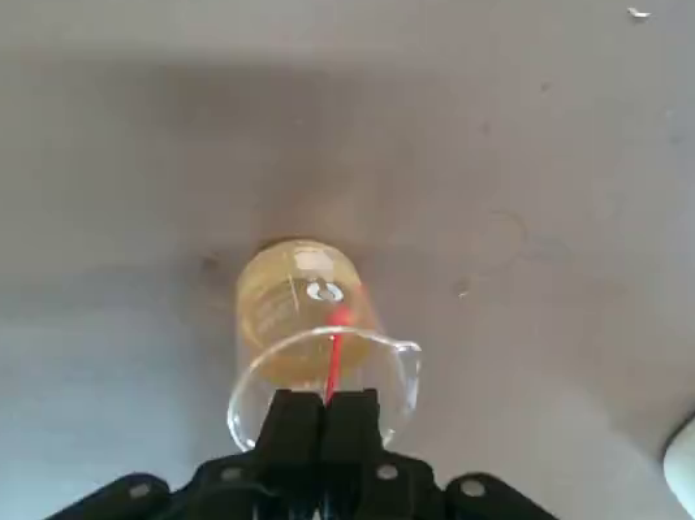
> Give the depth of the measuring cup relative to the camera. I need it in centimetres. Roughly is fine. Format: JSON
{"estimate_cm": 21}
